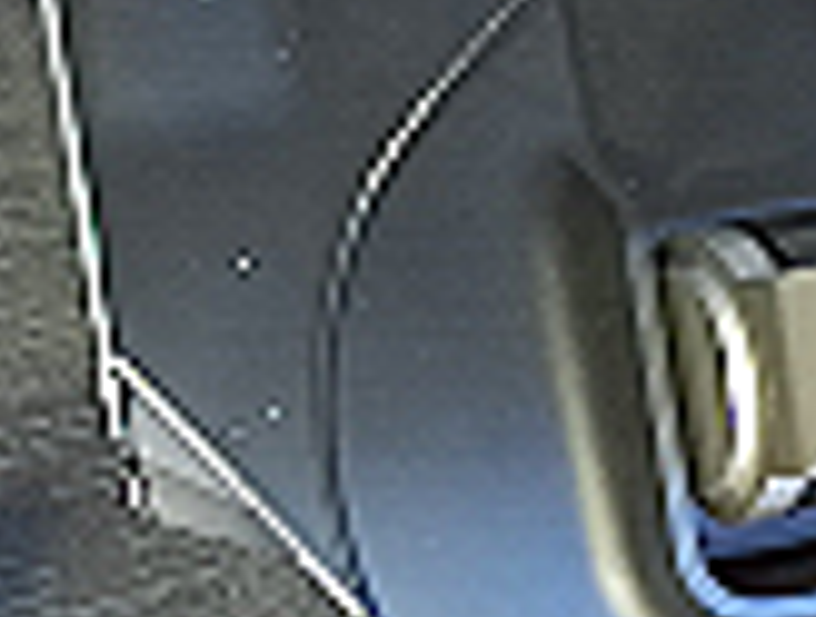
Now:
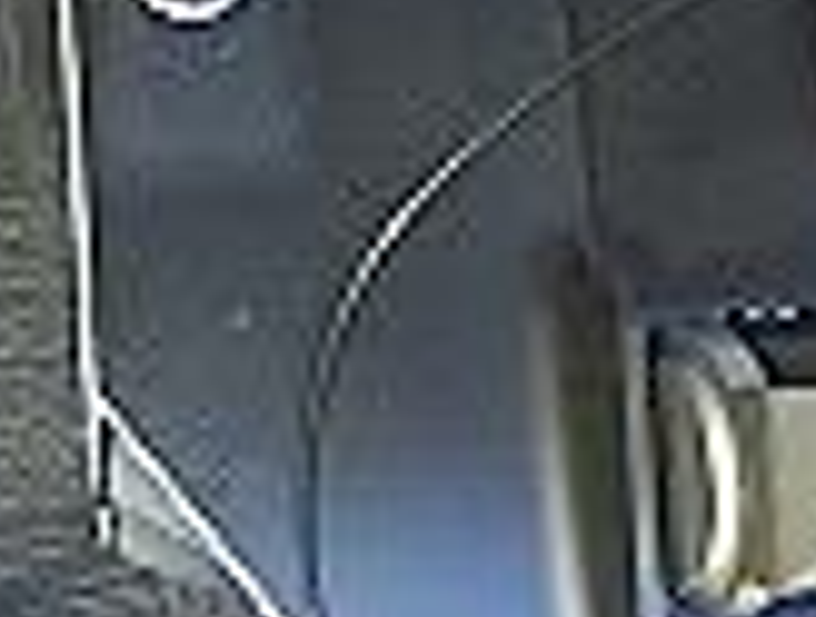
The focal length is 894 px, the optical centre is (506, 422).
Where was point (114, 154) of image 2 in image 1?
[105, 112]
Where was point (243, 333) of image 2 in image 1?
[249, 280]
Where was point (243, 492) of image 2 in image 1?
[265, 436]
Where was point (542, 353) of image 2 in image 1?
[549, 274]
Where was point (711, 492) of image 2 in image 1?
[729, 391]
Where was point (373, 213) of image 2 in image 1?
[365, 146]
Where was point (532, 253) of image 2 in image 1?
[531, 175]
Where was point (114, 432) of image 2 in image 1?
[134, 391]
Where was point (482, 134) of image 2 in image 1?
[467, 49]
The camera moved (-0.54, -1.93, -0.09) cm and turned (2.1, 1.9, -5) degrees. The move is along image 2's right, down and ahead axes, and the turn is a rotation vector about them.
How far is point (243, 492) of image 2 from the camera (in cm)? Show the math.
Same point in image 1: (265, 436)
Lens distortion: small
Corrected for the turn = (265, 436) rotated by (-2.1, -1.9, 5) degrees = (231, 446)
Disparity in y = 446 − 492 = -46 px
Pixels from centre = 446 − 422 = 24 px
Depth = (focal length × move down − pixels from centre × move ahead) ÷ disparity = (894 × (-1.93) − 24 × (-0.09)) ÷ (-46) = (-1725.42 − (-2.16)) ÷ (-46) = -1723.26 ÷ (-46) = 37.5 cm
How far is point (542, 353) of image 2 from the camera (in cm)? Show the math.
Same point in image 1: (549, 274)
Lens distortion: small
Corrected for the turn = (549, 274) rotated by (-2.1, -1.9, 5) degrees = (530, 311)
Disparity in y = 311 − 353 = -42 px
Pixels from centre = 311 − 422 = -111 px
Depth = (focal length × move down − pixels from centre × move ahead) ÷ disparity = (894 × (-1.93) − (-111) × (-0.09)) ÷ (-42) = (-1725.42 − 9.99) ÷ (-42) = -1735.41 ÷ (-42) = 41.3 cm
